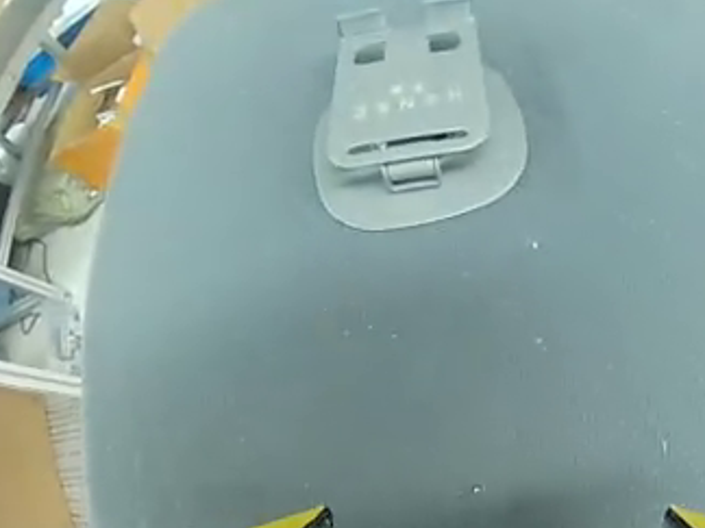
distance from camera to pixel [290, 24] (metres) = 0.25
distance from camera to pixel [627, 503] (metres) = 0.11
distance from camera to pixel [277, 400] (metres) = 0.16
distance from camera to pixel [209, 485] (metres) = 0.16
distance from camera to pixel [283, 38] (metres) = 0.24
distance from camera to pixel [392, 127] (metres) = 0.16
